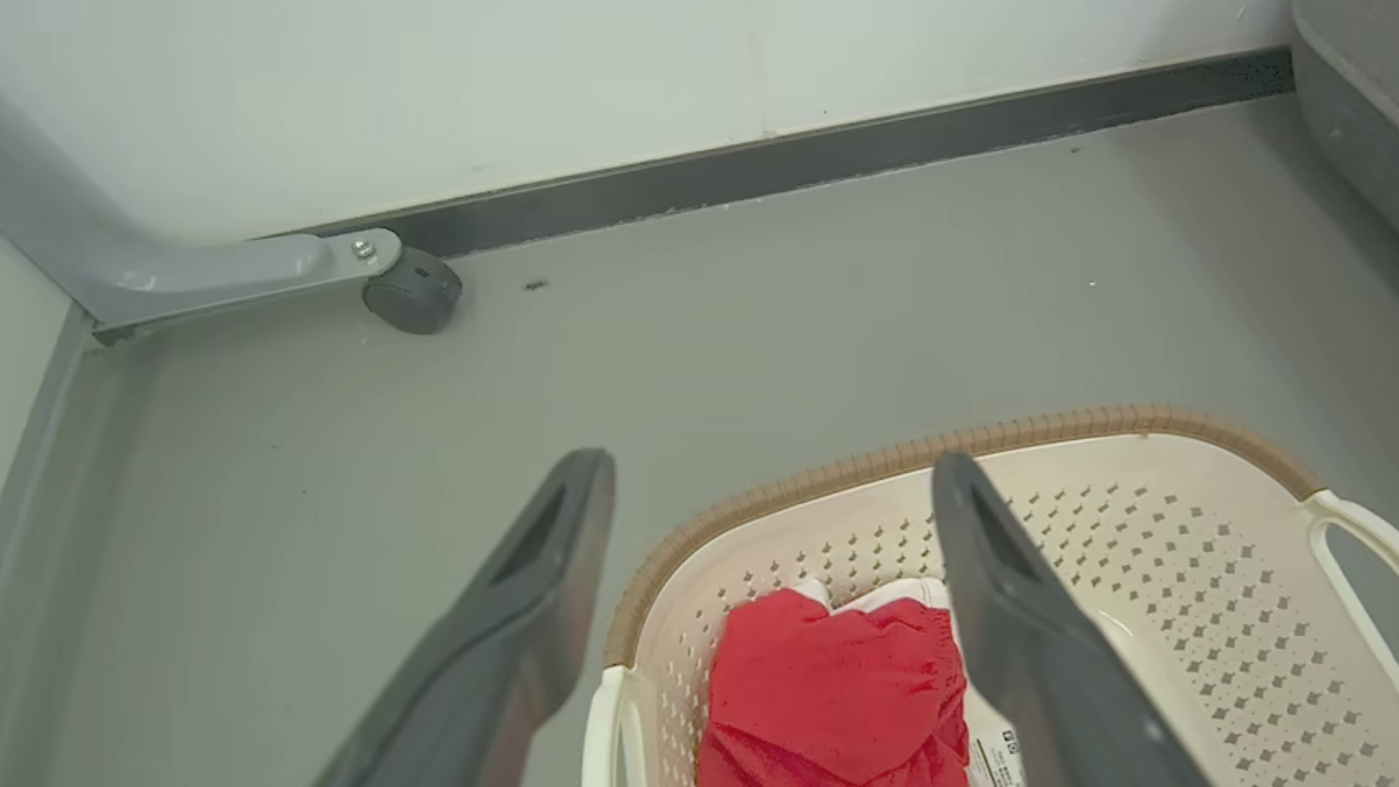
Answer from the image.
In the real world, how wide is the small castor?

0.059 metres.

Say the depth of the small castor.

0.542 metres.

